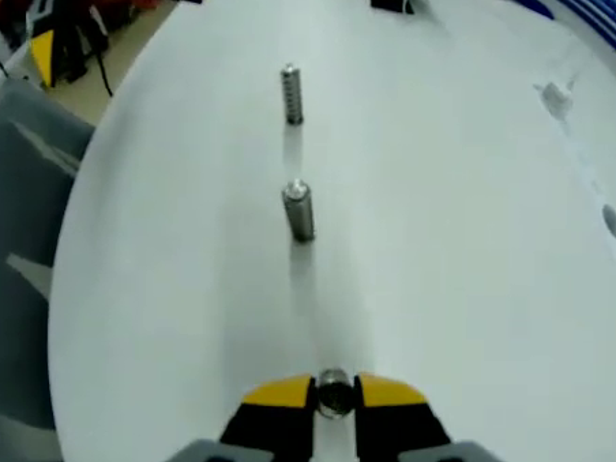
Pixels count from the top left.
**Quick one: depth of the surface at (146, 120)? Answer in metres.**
Around 0.262 metres.

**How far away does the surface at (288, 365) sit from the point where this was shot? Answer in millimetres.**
Around 160 millimetres.

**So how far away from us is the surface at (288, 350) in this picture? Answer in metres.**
Around 0.164 metres.

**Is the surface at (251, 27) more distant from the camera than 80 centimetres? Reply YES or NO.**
NO.

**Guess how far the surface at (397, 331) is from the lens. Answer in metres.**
Around 0.164 metres.

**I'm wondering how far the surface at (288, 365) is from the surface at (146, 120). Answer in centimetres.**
Around 28.0 centimetres.

